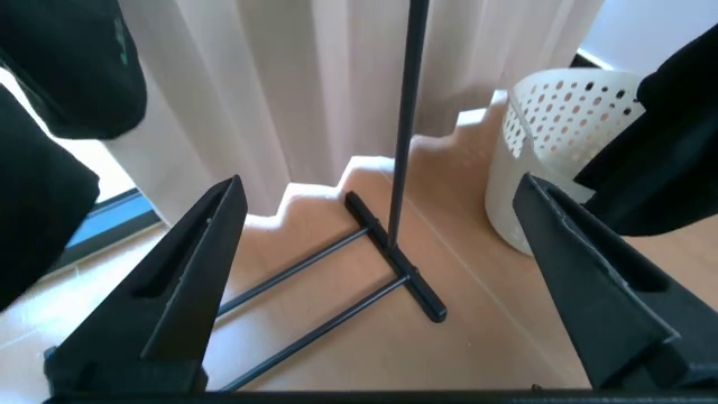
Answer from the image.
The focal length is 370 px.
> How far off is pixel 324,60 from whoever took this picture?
It's 0.710 m away.
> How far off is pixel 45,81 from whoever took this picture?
It's 0.305 m away.
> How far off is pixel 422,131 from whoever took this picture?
It's 1.119 m away.
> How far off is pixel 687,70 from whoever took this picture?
It's 0.469 m away.
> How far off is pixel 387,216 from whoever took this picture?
It's 1.000 m away.
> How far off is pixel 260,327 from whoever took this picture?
It's 0.829 m away.
